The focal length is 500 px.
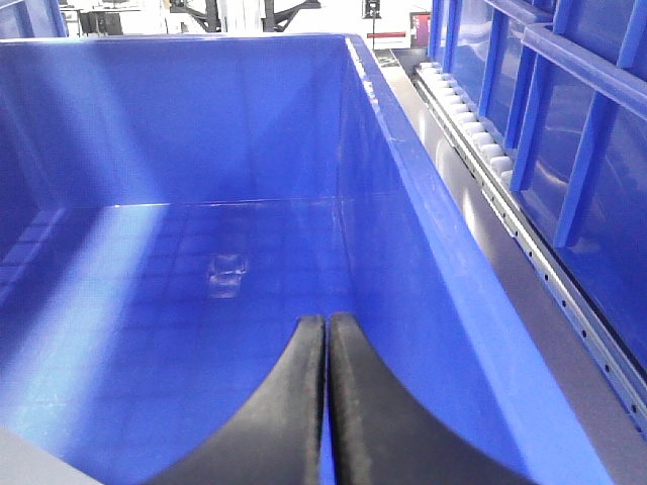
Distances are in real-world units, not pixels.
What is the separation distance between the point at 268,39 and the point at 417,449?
446 mm

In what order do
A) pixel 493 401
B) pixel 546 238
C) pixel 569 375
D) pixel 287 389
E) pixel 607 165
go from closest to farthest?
pixel 287 389, pixel 493 401, pixel 569 375, pixel 607 165, pixel 546 238

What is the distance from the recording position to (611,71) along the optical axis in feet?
1.198

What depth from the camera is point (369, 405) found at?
7.8cm

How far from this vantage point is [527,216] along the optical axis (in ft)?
1.701

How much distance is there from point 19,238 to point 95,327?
0.166 meters

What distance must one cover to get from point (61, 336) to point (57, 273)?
8.5 cm

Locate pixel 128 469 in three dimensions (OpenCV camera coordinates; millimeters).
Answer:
(-113, 141, 292)

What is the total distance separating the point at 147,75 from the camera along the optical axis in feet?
1.536

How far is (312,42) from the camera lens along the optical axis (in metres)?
0.464

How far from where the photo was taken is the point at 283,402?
0.260ft

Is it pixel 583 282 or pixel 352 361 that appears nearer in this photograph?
pixel 352 361

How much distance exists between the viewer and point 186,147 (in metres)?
0.510

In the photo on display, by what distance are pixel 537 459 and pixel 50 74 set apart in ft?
1.625

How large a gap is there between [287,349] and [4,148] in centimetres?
48.4

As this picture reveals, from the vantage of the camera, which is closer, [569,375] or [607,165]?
[569,375]

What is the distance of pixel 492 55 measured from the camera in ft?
2.162

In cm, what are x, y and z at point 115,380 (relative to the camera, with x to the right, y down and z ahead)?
(-14.3, 10.6, 34.7)

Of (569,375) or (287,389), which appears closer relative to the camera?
(287,389)

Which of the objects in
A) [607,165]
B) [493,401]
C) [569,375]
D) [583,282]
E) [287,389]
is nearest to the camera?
[287,389]

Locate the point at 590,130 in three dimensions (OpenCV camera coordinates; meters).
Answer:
(0.211, -0.076, 0.400)

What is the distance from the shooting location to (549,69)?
477 millimetres

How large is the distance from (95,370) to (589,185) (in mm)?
409
